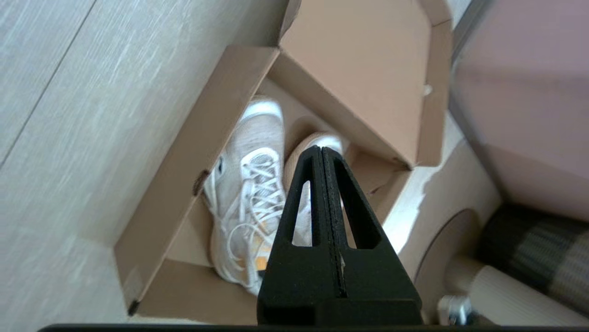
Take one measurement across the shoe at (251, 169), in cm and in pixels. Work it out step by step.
True size ≈ 25.2 cm
Endpoints: (220, 276), (272, 99)
Size in the image = √((272 - 220)² + (276 - 99)²) = 184 px
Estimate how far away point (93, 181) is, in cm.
32.9
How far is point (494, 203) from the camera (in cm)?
102.5
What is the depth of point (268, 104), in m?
0.36
